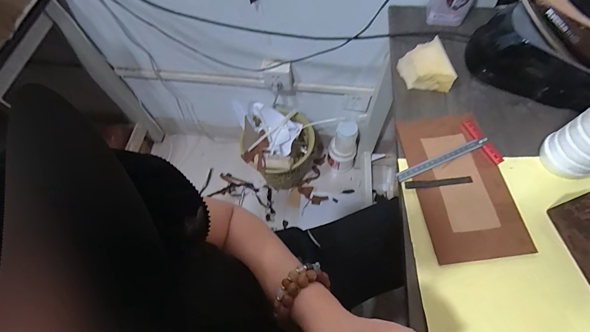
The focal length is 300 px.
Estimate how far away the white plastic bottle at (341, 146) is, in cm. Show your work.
Edge pixels: (346, 121), (339, 171)
Physical size ~ 20.1 cm
Size in pixels = sqrt((346 - 339)**2 + (171 - 121)**2) = 50 px
Distance = focal length * physical size / size in pixels = 300 * 20.1 / 50 = 120.6 cm
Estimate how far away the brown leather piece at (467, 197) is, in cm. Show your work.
Edge pixels: (443, 116), (489, 259)
Physical size ~ 23.7 cm
Size in pixels = sqrt((489 - 443)**2 + (259 - 116)**2) = 150 px
Distance = focal length * physical size / size in pixels = 300 * 23.7 / 150 = 47.4 cm
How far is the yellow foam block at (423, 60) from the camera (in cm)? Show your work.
Edge pixels: (420, 43), (444, 92)
Physical size ~ 10.2 cm
Size in pixels = sqrt((444 - 420)**2 + (92 - 43)**2) = 55 px
Distance = focal length * physical size / size in pixels = 300 * 10.2 / 55 = 55.6 cm
